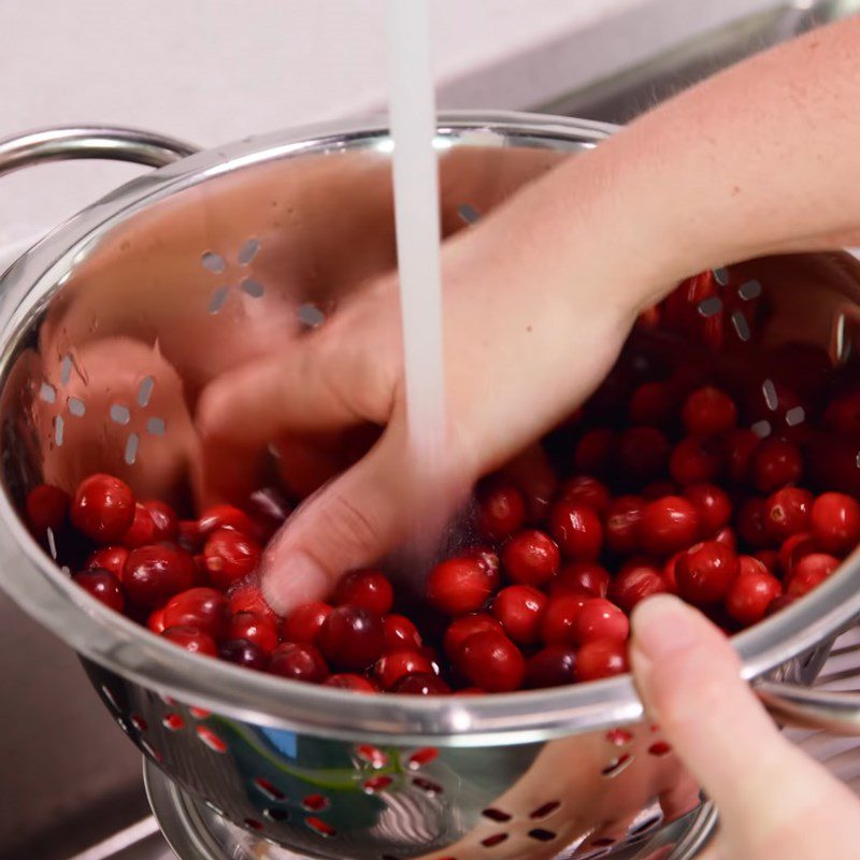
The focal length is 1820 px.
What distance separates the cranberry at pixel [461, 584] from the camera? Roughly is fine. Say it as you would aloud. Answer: forty-six centimetres
